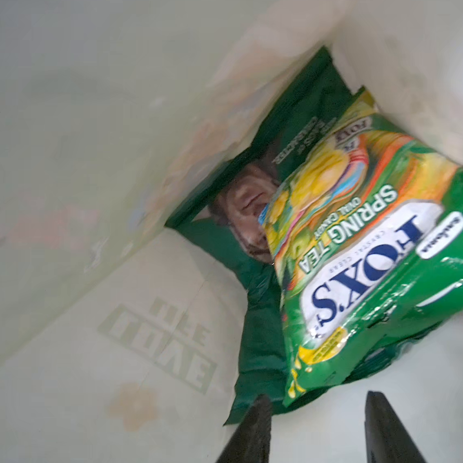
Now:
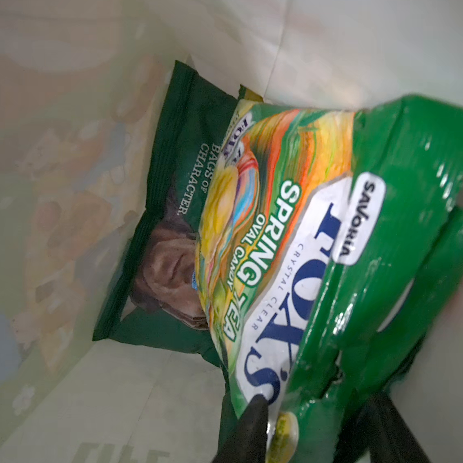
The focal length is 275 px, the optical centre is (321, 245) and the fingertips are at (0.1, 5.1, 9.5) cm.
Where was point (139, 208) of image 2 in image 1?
[242, 141]
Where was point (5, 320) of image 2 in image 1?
[147, 192]
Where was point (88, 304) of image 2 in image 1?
[176, 199]
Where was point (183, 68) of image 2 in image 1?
[325, 53]
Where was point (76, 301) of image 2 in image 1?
[173, 194]
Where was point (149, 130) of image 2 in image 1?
[279, 89]
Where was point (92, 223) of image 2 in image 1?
[213, 143]
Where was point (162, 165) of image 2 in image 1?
[275, 119]
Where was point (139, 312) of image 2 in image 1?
[210, 221]
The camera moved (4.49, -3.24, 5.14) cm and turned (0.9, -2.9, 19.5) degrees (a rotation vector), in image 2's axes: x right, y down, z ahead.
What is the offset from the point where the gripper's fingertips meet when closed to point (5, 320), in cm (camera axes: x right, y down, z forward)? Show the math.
Same point in image 1: (147, 192)
Lens distortion: small
Corrected for the turn = (147, 192) rotated by (-0.9, 2.9, -19.5) degrees = (159, 255)
Disparity in x = 159 - 5 = 154 px
Pixels from centre = 159 - 321 = -162 px
Depth = (focal length * move right - pixels from centre * move ahead) / disparity = (275 * 4.49 - (-162) * 5.14) / 154 = (1234.75 - (-832.68)) / 154 = 2067.43 / 154 = 13.4 cm
Right of the camera: about -15.5 cm
Down from the camera: about 3.4 cm
From the fingertips = (right, down, depth) - fingertips = (-15.5, 3.4, 13.4) - (0.1, 5.1, 9.5) = (-15.6, -1.7, 3.9) cm
Would closing now pinch that exact spot? no
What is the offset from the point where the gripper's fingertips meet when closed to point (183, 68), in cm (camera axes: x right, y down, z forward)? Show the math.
Same point in image 1: (325, 53)
Lens distortion: small
Corrected for the turn = (325, 53) rotated by (-0.9, 2.9, -19.5) degrees = (276, 67)
Disparity in x = 276 - 183 = 93 px
Pixels from centre = 276 - 321 = -45 px
Depth = (focal length * move right - pixels from centre * move ahead) / disparity = (275 * 4.49 - (-45) * 5.14) / 93 = (1234.75 - (-231.3)) / 93 = 1466.05 / 93 = 15.8 cm
Right of the camera: about -7.8 cm
Down from the camera: about -9.5 cm
From the fingertips = (right, down, depth) - fingertips = (-7.8, -9.5, 15.8) - (0.1, 5.1, 9.5) = (-7.9, -14.6, 6.3) cm
Would closing now pinch that exact spot? no
